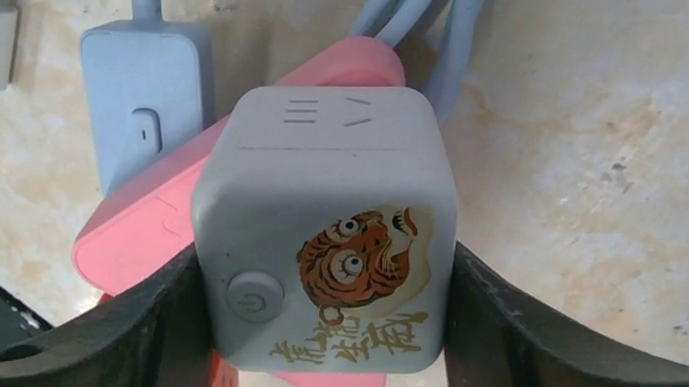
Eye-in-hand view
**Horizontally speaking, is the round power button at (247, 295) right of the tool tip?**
no

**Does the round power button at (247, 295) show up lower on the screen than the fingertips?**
Yes.

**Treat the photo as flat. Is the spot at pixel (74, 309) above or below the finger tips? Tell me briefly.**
In the photo, the spot at pixel (74, 309) is below the finger tips.

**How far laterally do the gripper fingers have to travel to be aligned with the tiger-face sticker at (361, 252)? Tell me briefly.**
Best guess: 0.007 metres right.

